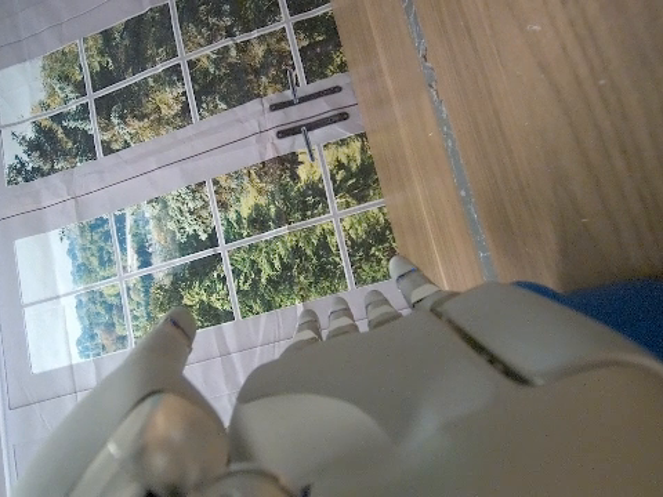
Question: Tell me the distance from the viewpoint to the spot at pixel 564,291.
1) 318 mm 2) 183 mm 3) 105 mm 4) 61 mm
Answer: 2)

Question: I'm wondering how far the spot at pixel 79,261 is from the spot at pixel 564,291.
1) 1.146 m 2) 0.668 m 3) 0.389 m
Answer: 2)

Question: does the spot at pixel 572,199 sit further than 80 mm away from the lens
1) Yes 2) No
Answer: 1)

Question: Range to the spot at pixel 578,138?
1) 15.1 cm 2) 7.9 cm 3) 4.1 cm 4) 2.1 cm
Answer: 1)

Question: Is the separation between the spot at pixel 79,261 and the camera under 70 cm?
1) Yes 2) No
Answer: 1)

